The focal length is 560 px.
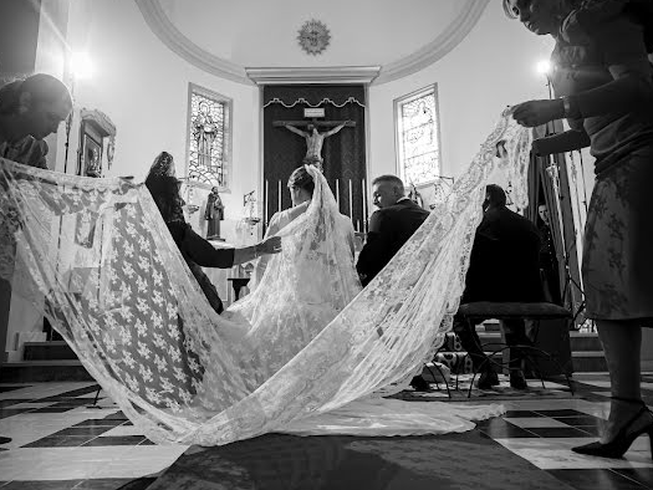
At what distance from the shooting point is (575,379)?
426cm

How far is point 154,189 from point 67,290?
1077 millimetres

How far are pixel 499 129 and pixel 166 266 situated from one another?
1.36m

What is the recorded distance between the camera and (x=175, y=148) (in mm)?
9752

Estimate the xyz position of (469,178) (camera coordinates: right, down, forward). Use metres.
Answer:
(0.56, -0.26, 2.20)

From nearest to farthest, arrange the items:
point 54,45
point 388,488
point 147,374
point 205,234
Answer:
point 388,488
point 147,374
point 54,45
point 205,234

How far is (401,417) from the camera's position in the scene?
222 cm

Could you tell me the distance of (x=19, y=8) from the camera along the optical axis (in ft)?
16.4

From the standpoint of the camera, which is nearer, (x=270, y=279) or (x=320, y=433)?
(x=320, y=433)

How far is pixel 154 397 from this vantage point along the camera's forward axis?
6.24 feet

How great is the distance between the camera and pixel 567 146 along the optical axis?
1.82 m

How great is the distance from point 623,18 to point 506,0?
41 centimetres

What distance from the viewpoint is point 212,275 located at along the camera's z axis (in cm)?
952

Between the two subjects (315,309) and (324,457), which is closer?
(324,457)

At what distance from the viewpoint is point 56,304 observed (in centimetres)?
176

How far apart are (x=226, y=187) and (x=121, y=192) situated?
29.5 ft

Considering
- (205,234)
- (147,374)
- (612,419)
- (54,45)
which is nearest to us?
(612,419)

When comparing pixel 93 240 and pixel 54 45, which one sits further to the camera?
pixel 54 45

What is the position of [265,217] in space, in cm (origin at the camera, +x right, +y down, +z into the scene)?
(-117, -54, 1068)

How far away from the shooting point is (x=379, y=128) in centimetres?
1146

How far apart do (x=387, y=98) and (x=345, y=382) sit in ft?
33.1

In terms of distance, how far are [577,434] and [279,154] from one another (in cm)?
971

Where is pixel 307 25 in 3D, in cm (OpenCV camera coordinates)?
(-37, -434, 1089)
